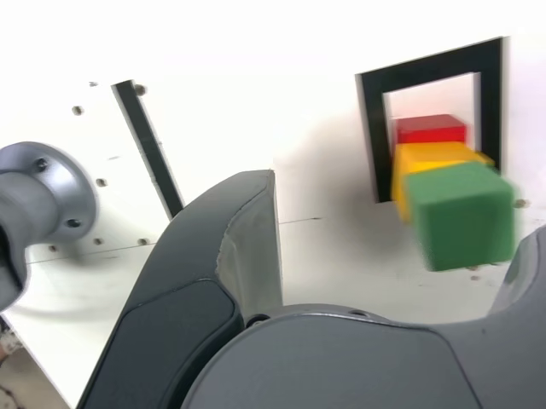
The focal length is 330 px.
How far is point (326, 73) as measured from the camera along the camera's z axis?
9.68 inches

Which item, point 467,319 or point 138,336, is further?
point 467,319

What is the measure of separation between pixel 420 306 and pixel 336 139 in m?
0.187

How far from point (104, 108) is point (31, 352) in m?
0.376

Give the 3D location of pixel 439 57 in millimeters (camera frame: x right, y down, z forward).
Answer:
(119, -103, 231)

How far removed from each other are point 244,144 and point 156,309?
0.725ft

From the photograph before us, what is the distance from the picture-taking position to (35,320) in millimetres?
418

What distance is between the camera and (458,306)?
317 millimetres

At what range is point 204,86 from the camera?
26.2cm

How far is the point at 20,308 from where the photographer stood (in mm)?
412

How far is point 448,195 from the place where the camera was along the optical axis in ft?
0.518

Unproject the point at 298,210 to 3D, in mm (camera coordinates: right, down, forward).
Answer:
(25, 5, 298)

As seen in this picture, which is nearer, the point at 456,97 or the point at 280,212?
the point at 456,97

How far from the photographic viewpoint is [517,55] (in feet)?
0.736

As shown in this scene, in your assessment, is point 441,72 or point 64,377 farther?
point 64,377

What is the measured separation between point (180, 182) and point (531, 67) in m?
0.281

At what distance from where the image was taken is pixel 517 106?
0.238 metres

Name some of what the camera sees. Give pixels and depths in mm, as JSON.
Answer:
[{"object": "green cube", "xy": [461, 213], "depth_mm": 156}]
